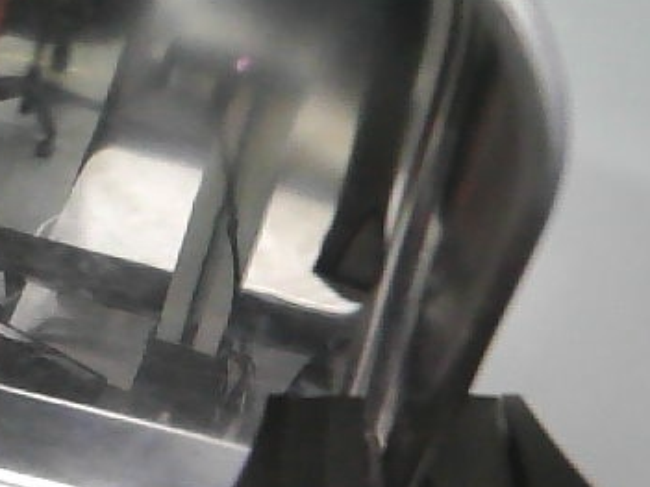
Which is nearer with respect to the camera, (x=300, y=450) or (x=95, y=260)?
(x=300, y=450)

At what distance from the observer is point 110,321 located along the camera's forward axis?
0.226 meters

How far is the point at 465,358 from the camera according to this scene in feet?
0.417

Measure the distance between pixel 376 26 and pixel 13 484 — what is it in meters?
0.152

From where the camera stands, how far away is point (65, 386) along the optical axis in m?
0.243

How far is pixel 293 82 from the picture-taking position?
208mm

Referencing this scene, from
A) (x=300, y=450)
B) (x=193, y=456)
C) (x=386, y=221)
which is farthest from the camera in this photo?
(x=193, y=456)

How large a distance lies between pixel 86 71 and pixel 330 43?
0.186 ft

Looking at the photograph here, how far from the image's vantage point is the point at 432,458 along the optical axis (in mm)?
103

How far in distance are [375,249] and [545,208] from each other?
43 mm

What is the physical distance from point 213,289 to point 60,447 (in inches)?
2.72

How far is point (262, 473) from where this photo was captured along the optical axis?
0.329 feet

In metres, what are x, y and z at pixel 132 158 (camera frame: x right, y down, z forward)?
(-0.044, -0.020, 0.214)

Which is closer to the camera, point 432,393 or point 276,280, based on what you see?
point 432,393

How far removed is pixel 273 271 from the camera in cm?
21.0

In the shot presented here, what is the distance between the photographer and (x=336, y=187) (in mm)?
203

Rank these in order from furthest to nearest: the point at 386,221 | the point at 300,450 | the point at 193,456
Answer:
1. the point at 193,456
2. the point at 386,221
3. the point at 300,450

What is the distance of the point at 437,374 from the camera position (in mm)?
125

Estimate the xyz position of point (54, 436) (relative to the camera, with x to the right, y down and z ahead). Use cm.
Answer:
(-7.1, 5.1, 25.0)

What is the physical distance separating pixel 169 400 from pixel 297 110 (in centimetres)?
8.3

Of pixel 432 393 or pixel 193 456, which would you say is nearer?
pixel 432 393

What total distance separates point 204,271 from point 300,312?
0.026 m

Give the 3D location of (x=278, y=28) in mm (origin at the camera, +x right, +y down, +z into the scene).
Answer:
(-11, -49, 208)
